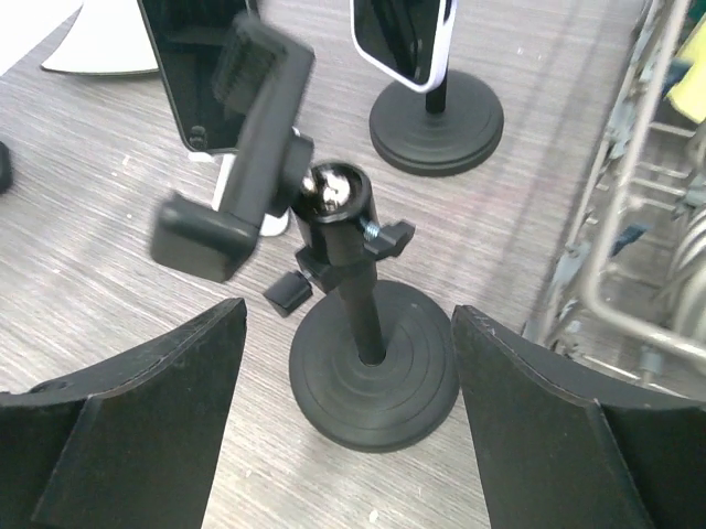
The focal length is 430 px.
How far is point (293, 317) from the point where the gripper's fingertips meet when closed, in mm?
166

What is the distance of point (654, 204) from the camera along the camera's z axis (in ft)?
1.00

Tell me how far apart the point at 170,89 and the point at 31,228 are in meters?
0.20

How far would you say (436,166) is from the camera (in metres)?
0.34

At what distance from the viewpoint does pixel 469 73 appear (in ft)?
1.30

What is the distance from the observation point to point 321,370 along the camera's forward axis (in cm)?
27.2

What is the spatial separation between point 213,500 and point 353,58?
393 millimetres

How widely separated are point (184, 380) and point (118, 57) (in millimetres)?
477

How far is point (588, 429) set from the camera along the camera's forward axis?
0.06 meters

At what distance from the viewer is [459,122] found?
1.138 ft

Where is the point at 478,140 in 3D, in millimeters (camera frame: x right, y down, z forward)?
(97, -97, 339)

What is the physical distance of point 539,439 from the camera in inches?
3.16

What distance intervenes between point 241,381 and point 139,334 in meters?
0.09

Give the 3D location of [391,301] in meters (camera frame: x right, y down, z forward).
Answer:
(0.024, 0.025, 0.286)

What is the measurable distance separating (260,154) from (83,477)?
0.08 m

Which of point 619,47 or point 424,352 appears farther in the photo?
point 619,47

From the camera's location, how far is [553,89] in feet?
1.23

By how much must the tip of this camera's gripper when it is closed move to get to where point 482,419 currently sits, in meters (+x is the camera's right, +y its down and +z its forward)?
(0.037, 0.024, -0.034)

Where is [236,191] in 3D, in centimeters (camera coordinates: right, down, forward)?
(-3.0, -1.9, 11.0)

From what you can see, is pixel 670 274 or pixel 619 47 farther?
pixel 619 47

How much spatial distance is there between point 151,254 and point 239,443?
20.3 centimetres

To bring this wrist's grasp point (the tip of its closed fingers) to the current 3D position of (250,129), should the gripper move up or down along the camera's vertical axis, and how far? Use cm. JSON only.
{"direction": "up", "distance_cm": 5.5}

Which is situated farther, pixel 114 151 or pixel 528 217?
pixel 114 151

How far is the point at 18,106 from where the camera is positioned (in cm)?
46.1

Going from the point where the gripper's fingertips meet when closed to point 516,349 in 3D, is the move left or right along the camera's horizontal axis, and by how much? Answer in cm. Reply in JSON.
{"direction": "right", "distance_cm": 4.0}

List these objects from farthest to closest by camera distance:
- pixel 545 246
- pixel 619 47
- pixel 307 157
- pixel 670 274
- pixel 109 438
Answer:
pixel 619 47 > pixel 545 246 > pixel 670 274 > pixel 307 157 > pixel 109 438

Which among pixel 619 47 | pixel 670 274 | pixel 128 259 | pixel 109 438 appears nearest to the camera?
pixel 109 438
